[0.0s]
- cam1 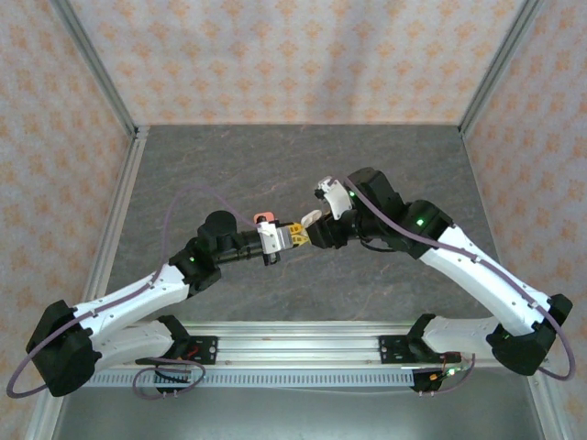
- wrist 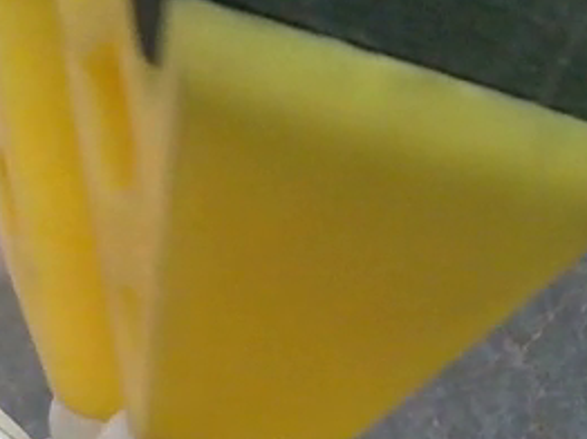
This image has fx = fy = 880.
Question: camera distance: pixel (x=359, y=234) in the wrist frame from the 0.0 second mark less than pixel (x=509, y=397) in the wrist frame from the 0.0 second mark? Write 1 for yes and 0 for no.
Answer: 1

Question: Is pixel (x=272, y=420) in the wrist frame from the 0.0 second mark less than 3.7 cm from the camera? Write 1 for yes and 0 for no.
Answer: 0

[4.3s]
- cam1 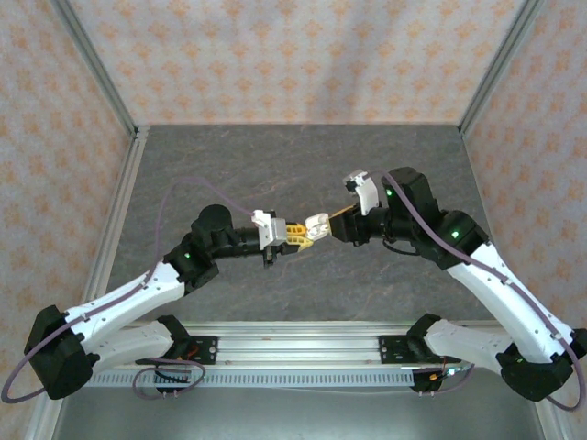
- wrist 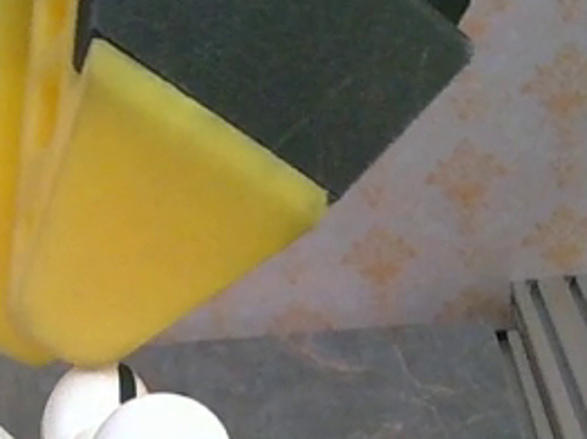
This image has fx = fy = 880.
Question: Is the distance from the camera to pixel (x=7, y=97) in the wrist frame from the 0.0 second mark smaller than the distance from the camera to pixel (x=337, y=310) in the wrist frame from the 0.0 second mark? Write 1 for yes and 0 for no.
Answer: 0

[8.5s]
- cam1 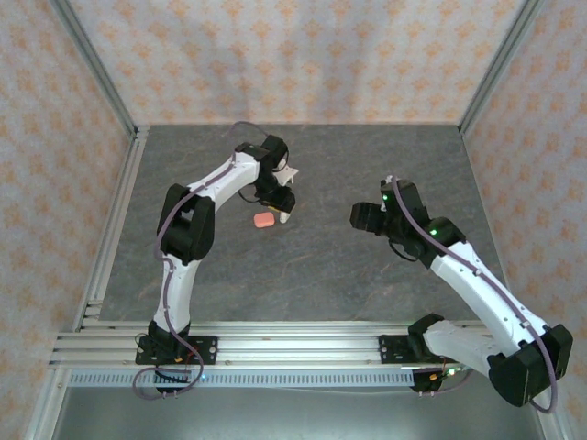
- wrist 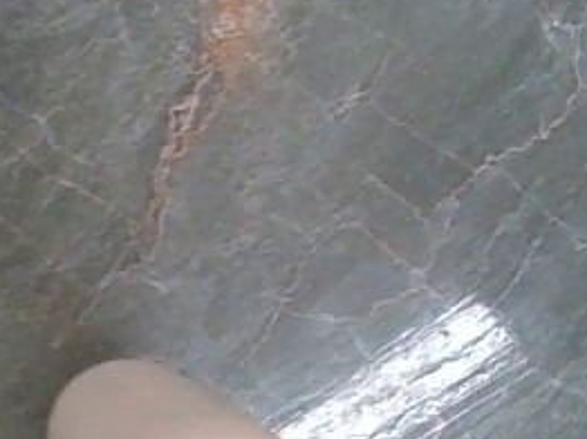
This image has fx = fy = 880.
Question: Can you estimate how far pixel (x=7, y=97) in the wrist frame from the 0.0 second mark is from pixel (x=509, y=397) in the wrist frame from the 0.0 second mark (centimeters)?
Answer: It comes to 41 cm.

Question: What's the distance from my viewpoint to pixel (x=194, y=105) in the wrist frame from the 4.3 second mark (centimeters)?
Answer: 10 cm, roughly.

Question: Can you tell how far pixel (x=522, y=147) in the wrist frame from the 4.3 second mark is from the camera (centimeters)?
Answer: The camera is 69 cm from pixel (x=522, y=147) in the wrist frame from the 4.3 second mark.

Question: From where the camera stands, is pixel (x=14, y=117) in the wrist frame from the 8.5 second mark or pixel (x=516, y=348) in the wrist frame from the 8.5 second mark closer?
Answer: Should be pixel (x=14, y=117) in the wrist frame from the 8.5 second mark.

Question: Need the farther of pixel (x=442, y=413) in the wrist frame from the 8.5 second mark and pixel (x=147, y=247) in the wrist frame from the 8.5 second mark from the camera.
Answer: pixel (x=442, y=413) in the wrist frame from the 8.5 second mark

